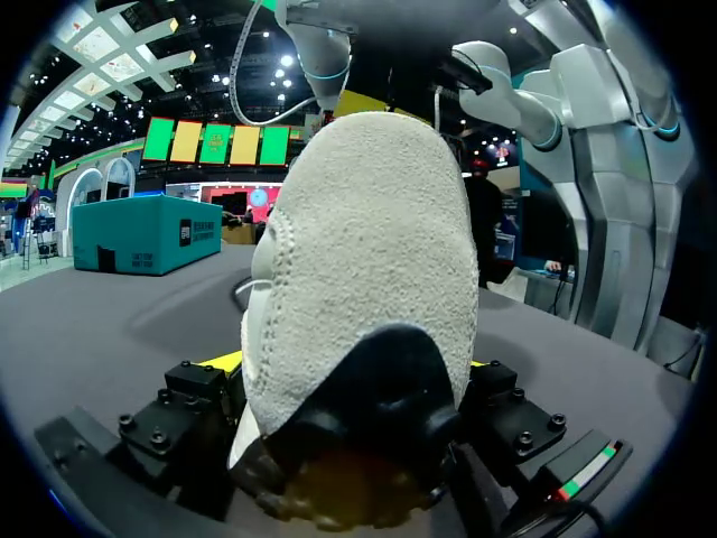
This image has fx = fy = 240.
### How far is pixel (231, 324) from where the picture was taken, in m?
The depth is 0.199 metres.

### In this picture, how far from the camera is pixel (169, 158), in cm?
That's 381.0 centimetres.

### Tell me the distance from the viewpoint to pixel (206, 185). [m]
Maybe 4.236 metres.

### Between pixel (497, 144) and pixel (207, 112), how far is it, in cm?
Roughly 656.2 centimetres in a straight line.

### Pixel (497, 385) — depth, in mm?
Approximately 62 millimetres.

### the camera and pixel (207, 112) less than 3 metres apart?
Nope.

